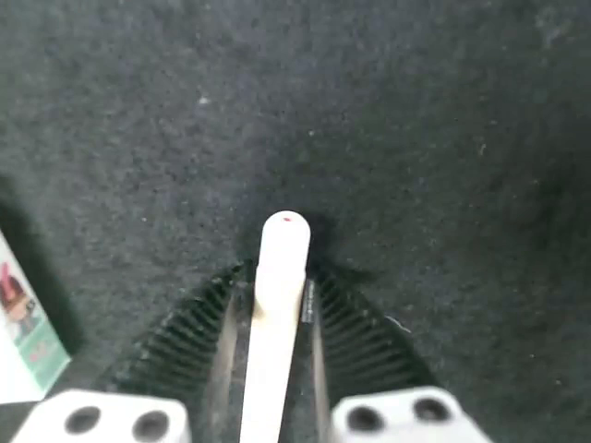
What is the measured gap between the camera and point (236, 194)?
12.3cm

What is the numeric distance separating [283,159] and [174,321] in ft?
0.169

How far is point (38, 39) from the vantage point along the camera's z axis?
0.347ft

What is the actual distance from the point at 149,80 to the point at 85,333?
3.82 inches

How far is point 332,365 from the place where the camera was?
0.306ft

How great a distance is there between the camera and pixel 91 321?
0.150 metres

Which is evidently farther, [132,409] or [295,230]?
[295,230]

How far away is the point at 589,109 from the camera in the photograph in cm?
10.5

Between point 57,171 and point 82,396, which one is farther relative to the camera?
point 57,171

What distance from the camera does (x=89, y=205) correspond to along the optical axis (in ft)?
0.420

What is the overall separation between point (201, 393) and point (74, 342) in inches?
3.70

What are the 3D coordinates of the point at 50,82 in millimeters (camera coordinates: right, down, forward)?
(-63, -36, 111)

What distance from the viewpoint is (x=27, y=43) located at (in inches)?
4.19

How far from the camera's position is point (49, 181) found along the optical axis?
0.410ft

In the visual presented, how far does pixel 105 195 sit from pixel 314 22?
77 mm

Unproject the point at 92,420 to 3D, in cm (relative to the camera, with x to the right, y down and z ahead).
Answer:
(-3.6, 3.7, 7.7)

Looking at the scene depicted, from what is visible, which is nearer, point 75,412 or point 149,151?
point 75,412

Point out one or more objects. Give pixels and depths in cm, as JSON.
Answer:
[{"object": "slim white pen", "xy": [282, 248], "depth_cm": 12.1}]
